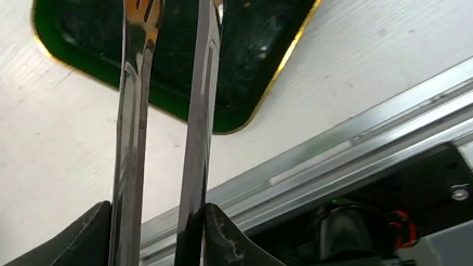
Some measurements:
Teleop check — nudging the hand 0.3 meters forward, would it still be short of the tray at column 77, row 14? no
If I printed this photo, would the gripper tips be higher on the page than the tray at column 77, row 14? no
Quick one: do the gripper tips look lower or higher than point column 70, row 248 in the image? higher
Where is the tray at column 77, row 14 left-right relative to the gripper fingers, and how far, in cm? 7.0 left
